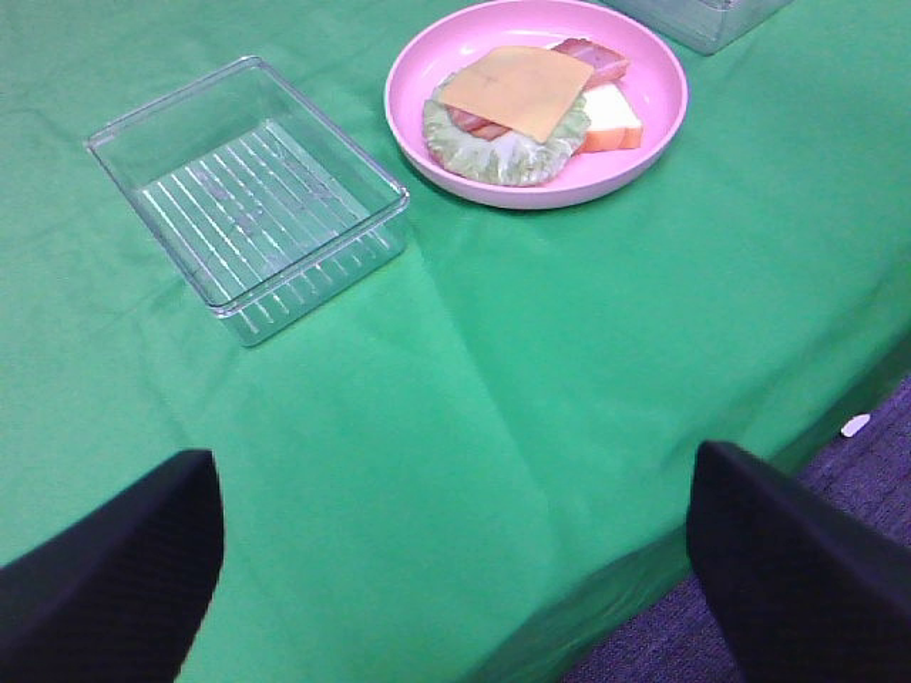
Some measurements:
Query: For the gripper to line up with the bacon strip at (x=608, y=63), what vertical move in the gripper's frame is needed?
Result: Roughly 5.8cm up.
Query: How deep is the bacon strip at (x=608, y=63) relative to the fingertips, in the gripper's pointing direction?
Result: The bacon strip at (x=608, y=63): 43.0cm.
Query: How should I move, left or right, to get my gripper in line with the bacon strip at (x=608, y=63)?
Result: That's right.
